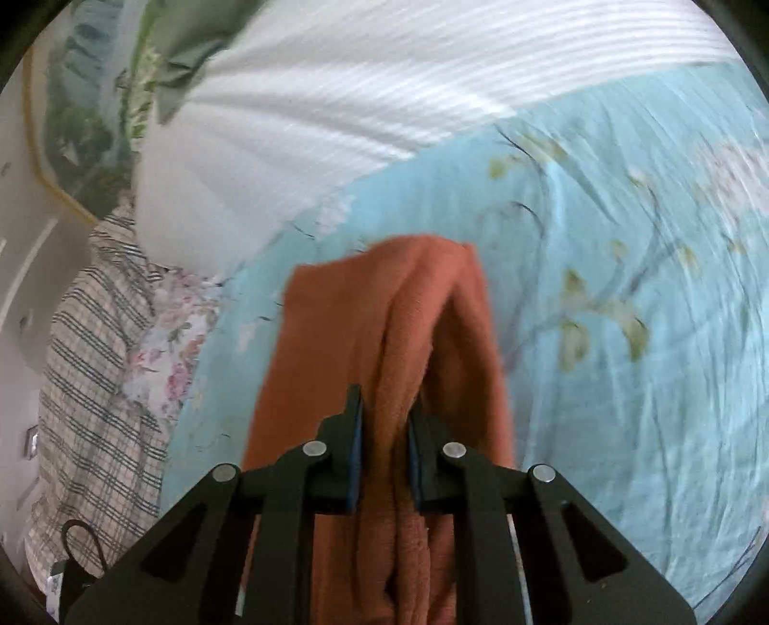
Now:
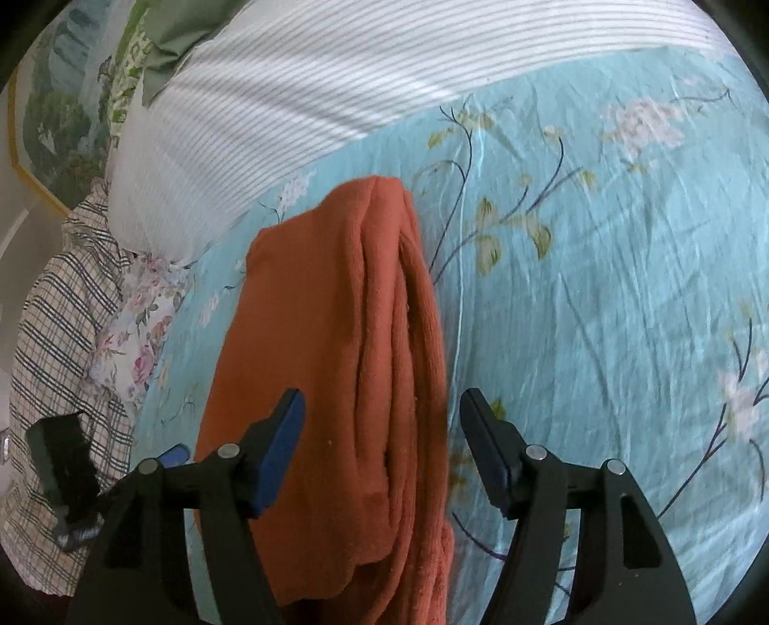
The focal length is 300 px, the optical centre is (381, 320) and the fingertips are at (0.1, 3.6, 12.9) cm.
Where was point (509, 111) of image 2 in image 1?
[583, 140]
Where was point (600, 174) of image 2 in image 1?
[700, 252]
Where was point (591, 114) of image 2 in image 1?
[679, 156]
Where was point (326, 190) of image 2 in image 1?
[369, 220]
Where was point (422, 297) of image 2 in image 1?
[489, 383]
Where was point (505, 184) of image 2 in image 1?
[594, 251]
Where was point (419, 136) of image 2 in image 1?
[477, 162]
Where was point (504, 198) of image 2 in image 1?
[593, 272]
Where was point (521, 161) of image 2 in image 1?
[611, 220]
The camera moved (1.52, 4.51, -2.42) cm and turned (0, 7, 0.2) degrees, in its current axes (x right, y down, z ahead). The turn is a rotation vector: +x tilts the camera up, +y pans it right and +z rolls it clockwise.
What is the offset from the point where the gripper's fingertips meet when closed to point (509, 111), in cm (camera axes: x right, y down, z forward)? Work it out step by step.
In image 1: (583, 140)
Lens distortion: too large to triangulate
Depth by eye: about 17.6 cm
Right of the camera: about 10.0 cm
Down from the camera: about -16.3 cm
From the fingertips = (right, down, depth) - fingertips = (10.0, -16.3, 17.6) - (0.1, 3.6, 12.9) = (9.9, -19.9, 4.7) cm
Between the fingers? no
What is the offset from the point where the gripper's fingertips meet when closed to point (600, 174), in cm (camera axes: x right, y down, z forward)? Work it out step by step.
In image 1: (700, 252)
Lens distortion: too large to triangulate
Depth by eye: about 11.0 cm
Right of the camera: about 11.3 cm
Down from the camera: about -7.5 cm
From the fingertips = (right, down, depth) - fingertips = (11.3, -7.5, 11.0) - (0.1, 3.6, 12.9) = (11.2, -11.1, -1.9) cm
Between the fingers? no
